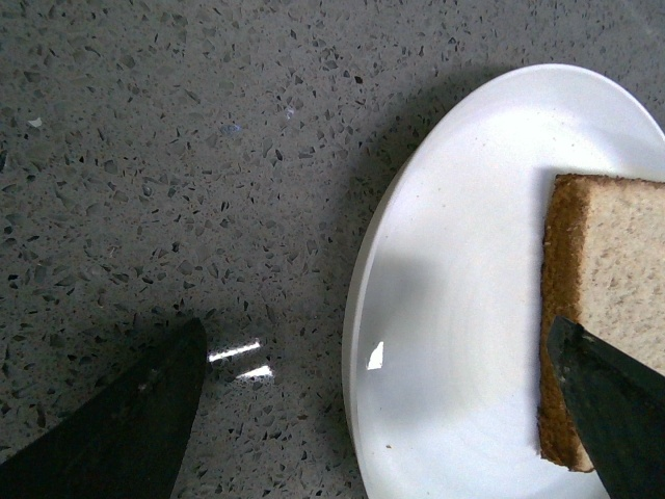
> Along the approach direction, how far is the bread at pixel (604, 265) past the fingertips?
1.8 in
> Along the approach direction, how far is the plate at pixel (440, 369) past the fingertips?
0.7 in
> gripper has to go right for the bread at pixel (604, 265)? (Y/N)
Y
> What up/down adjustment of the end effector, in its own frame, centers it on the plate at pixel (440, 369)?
down 1.2 in
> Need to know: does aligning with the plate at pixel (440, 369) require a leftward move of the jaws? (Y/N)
N
